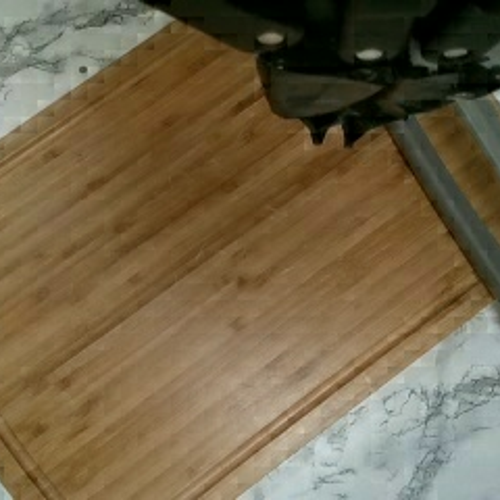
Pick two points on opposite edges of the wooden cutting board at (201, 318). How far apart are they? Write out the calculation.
Real size: about 29.2 cm
Opposite edges: (54, 103), (291, 451)
Size in pixels = sqrt((291 - 54)^2 + (451 - 103)^2) = 421 px
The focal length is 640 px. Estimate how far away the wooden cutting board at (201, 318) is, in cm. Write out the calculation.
Depth = focal length * real size / size in pixels = 640 * 29.2 / 421 = 44.4 cm
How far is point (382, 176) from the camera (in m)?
0.448
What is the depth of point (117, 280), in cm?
44.1
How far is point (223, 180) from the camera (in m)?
0.452
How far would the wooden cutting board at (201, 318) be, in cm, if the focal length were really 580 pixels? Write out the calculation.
Depth = focal length * real size / size in pixels = 580 * 29.2 / 421 = 40.2 cm
